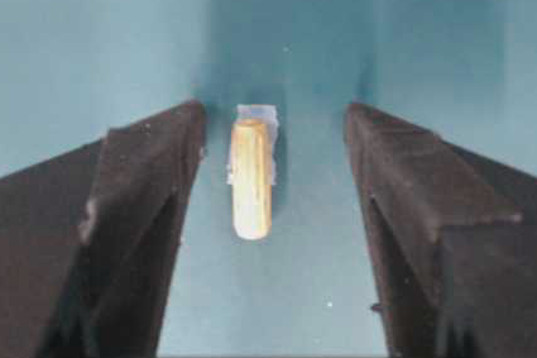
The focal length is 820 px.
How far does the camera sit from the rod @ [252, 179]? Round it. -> approximately 18 centimeters
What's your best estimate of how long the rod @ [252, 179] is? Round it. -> approximately 3 centimeters
